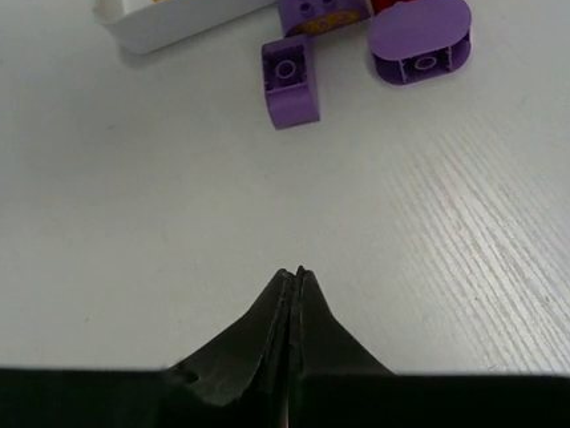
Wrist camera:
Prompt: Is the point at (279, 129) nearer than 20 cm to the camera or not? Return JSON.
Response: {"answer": false}

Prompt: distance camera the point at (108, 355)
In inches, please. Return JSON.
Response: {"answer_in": 14.0}

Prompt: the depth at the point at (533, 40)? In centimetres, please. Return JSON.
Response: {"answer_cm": 31.9}

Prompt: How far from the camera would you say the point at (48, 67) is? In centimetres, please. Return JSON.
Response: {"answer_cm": 44.8}

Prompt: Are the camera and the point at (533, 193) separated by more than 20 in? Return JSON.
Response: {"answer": false}

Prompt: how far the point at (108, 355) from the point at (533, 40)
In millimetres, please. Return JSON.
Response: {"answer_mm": 345}

